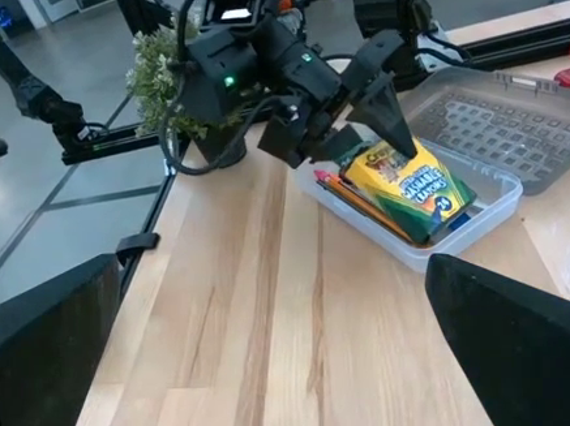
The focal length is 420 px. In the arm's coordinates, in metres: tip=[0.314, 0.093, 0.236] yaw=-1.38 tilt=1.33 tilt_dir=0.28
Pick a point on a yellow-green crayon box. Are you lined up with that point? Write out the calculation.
Yellow-green crayon box: pixel (410, 188)
Spot straight below the gripper: below the image
Offset right in the image ≈ 0.098 m
Offset up in the image ≈ 0.250 m
Image right, in the arm's axes = (cos(yaw), sin(yaw)) = (cos(-1.38), sin(-1.38)) = (0.190, -0.982)
Image up, in the arm's axes = (-sin(yaw), cos(yaw)) = (0.982, 0.190)
Move = offset right × image right + offset up × image up = 0.098 × (0.190, -0.982) + 0.250 × (0.982, 0.190) = (0.264, -0.049) m
Target = tip + move = (0.314, 0.093) + (0.264, -0.049) = (0.578, 0.044) m
Length of the move = √(0.264² + (-0.049)²) = 0.269 m
Lined up (within 0.02 m)? 0.269 ≥ 0.02, so no
